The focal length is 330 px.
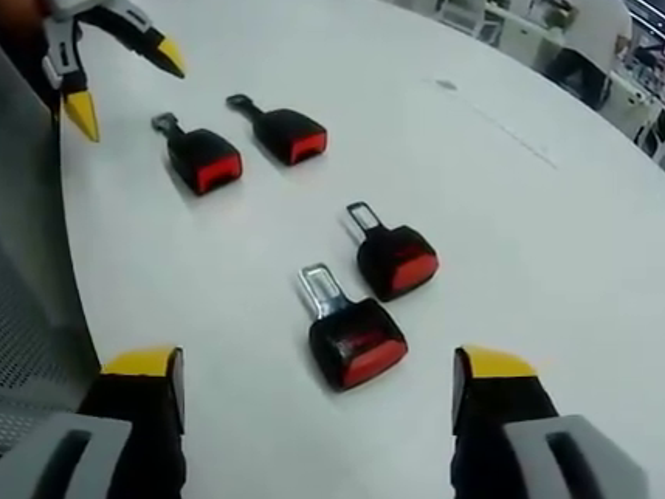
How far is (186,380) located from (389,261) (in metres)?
0.161

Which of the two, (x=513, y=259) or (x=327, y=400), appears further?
(x=513, y=259)

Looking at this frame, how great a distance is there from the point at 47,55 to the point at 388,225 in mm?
367

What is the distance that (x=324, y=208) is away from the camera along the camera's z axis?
11.64 inches

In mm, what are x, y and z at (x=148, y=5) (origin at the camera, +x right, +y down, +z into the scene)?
(-555, -734, 675)

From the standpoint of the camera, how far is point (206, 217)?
26.3 cm

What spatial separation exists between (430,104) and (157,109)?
428 mm

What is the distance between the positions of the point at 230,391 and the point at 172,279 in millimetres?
93

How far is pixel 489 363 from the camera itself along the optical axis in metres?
0.093

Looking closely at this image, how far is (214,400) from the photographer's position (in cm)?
17.6

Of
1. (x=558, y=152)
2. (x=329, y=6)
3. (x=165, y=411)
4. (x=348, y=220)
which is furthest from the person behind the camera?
(x=329, y=6)

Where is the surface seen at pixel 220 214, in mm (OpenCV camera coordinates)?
(-95, -29, 269)

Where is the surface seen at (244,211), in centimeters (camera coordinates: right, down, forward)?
(-7.6, -3.2, 27.5)

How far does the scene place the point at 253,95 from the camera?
41.3cm

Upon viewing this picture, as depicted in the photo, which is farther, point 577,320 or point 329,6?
point 329,6

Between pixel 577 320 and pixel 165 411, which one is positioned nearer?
pixel 165 411

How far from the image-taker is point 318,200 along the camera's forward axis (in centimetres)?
30.1

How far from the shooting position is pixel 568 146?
21.72 inches

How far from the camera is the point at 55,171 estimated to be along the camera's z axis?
0.844 ft

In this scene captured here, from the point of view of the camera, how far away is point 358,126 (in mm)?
404

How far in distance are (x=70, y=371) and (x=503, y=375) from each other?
239 millimetres

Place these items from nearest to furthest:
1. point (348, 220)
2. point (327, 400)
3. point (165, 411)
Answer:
point (165, 411) → point (327, 400) → point (348, 220)

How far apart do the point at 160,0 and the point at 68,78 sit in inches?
34.65
